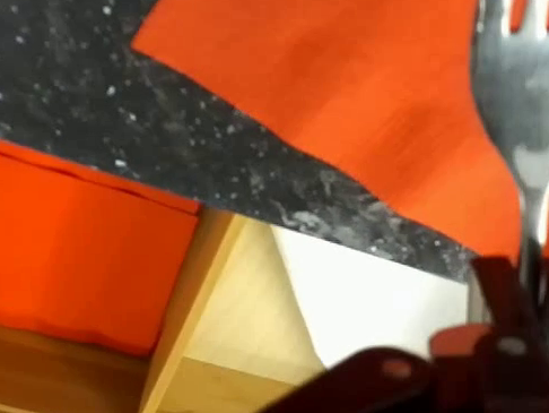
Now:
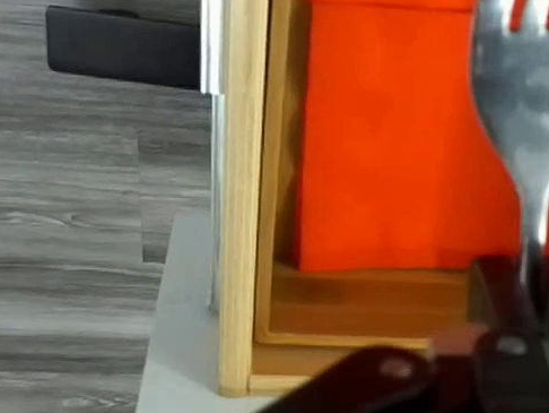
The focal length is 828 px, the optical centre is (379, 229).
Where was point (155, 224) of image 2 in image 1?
out of view
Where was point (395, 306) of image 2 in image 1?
out of view
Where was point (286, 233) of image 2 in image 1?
out of view
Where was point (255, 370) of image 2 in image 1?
out of view
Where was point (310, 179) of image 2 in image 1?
out of view
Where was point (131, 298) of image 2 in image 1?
out of view
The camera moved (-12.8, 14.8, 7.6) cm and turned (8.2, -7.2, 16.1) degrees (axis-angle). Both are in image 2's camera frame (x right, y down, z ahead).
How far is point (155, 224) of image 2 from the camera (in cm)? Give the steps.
Same point in image 1: out of view, so can't triangulate
Depth ≈ 126.0 cm
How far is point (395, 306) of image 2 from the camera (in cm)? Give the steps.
Same point in image 1: out of view, so can't triangulate
Depth ≈ 37.1 cm
